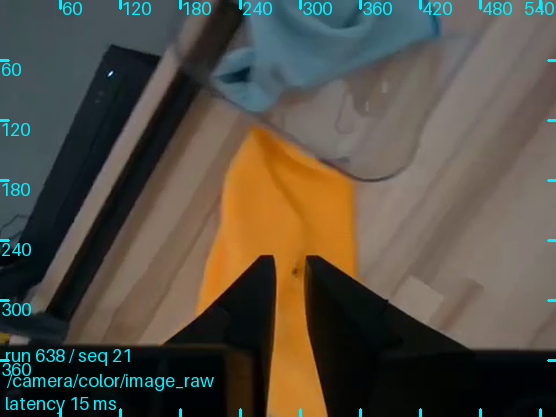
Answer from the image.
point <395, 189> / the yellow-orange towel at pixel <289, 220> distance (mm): 101
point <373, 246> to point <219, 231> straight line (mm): 141
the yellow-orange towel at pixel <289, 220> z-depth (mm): 326
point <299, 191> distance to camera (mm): 333
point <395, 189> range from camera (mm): 341
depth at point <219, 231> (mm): 318
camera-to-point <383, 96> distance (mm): 331
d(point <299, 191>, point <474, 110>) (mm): 169
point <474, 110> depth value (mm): 334
